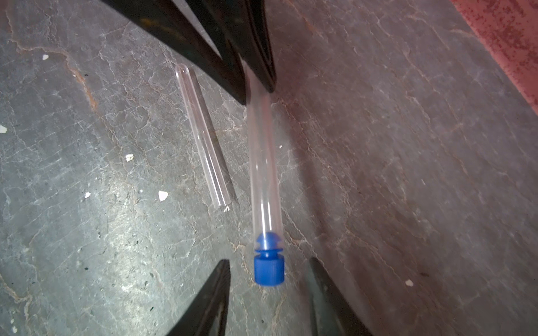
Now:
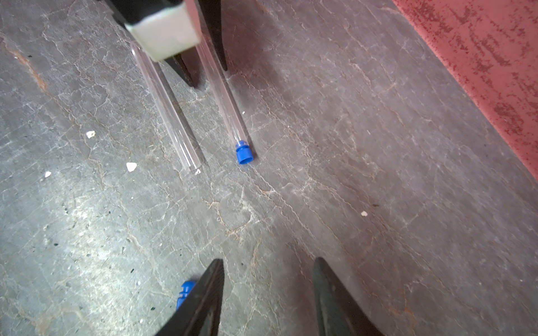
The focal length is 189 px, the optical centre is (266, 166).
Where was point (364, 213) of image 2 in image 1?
[409, 283]
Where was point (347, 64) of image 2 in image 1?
[403, 97]
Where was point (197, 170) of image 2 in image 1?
[227, 207]
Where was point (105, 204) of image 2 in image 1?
[134, 233]
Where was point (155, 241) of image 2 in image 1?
[177, 280]
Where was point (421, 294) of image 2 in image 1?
out of view
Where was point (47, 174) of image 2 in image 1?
[87, 195]
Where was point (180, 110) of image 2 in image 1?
[215, 139]
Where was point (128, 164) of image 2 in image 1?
[160, 192]
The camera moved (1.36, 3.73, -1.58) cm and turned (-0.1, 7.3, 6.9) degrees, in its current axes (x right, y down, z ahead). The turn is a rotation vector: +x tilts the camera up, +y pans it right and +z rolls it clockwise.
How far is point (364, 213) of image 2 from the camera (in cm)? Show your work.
In image 1: (409, 283)
Lens distortion: small, but non-square pixels can throw off triangulation
Depth ≈ 20.8 cm
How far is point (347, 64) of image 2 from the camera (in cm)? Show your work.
In image 1: (403, 97)
Lens distortion: small, but non-square pixels can throw off triangulation
Depth ≈ 27.1 cm
